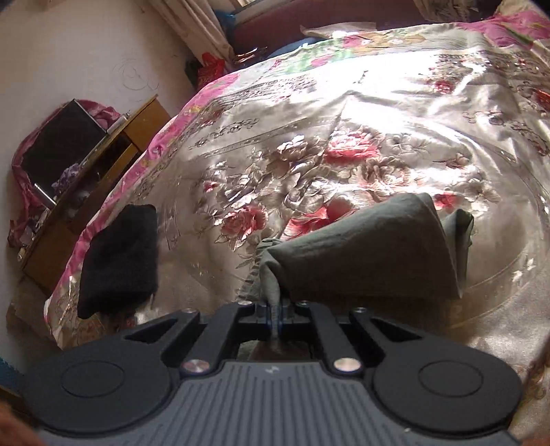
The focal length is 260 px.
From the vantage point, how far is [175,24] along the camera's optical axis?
1.672 metres

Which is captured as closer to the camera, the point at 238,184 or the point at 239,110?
the point at 238,184

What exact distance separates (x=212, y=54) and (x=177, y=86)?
47.8 cm

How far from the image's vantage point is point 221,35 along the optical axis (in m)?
1.733

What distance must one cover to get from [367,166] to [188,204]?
13.22 inches

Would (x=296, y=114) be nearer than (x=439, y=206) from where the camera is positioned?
No

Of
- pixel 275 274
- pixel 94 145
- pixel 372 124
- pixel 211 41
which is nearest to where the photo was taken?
pixel 275 274

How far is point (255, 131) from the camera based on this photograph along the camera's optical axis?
568 mm

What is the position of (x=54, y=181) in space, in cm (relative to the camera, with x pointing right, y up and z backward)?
(-132.3, 30.9, -112.0)

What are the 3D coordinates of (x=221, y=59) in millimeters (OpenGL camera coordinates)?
(-444, 1531, -1860)

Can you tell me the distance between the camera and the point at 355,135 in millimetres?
389

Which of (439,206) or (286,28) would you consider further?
(286,28)

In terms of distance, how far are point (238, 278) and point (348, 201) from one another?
17.1 cm

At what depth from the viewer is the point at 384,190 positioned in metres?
0.302

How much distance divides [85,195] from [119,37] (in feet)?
5.114

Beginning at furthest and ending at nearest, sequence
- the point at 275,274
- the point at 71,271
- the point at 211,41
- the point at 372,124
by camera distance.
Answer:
the point at 211,41, the point at 71,271, the point at 372,124, the point at 275,274

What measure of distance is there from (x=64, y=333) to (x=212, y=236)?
0.523m

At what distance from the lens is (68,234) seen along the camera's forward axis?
1.052 m

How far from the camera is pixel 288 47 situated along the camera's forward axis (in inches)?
60.17

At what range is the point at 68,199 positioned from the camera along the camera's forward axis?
106.5 cm

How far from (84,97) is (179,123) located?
1.222m

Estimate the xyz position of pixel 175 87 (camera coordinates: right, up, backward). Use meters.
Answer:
(-0.921, 1.391, -2.052)

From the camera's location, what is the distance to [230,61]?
1881 mm
